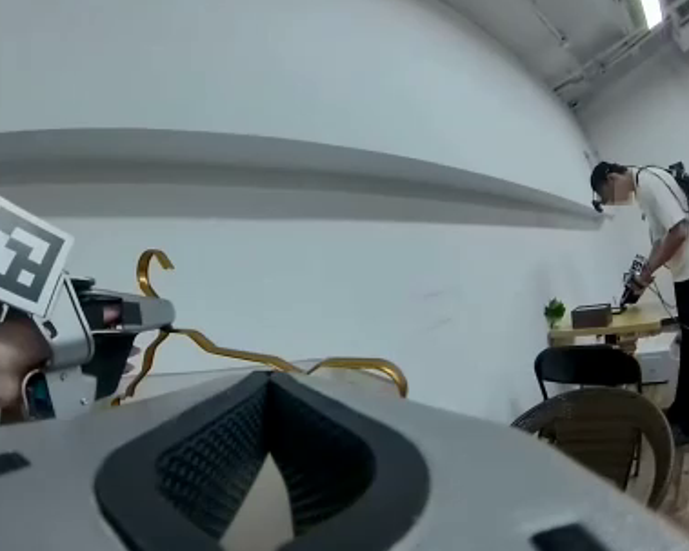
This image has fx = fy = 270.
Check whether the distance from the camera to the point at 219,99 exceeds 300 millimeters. yes
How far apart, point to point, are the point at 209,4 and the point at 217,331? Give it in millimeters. 1007 millimeters
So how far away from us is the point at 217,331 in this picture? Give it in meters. 0.602 meters
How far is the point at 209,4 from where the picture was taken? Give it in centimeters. 54.5 centimeters
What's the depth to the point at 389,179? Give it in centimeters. 97.0 centimeters
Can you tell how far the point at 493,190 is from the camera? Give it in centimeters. 127.5 centimeters
